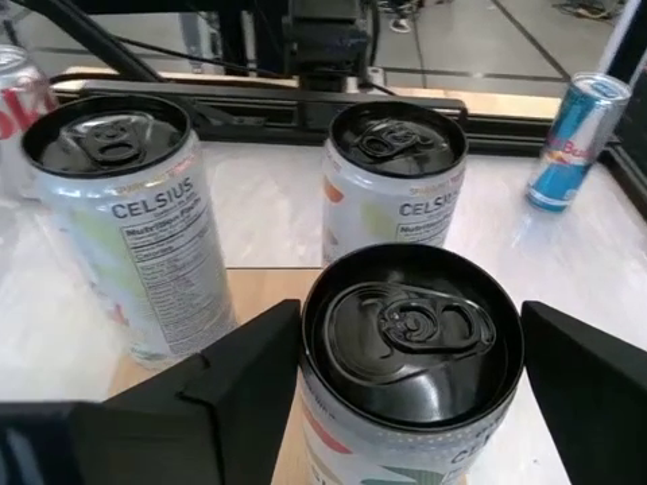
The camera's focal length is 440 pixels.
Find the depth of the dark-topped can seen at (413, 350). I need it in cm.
Approx. 9.6 cm
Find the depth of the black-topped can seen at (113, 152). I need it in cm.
Approx. 14.9 cm
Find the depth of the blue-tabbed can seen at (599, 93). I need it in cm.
Approx. 39.8 cm
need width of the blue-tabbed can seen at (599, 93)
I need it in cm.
Approx. 5.0 cm
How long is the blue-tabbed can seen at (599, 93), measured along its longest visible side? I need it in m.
Approx. 0.145 m
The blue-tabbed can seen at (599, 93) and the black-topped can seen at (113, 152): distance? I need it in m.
Approx. 0.402 m
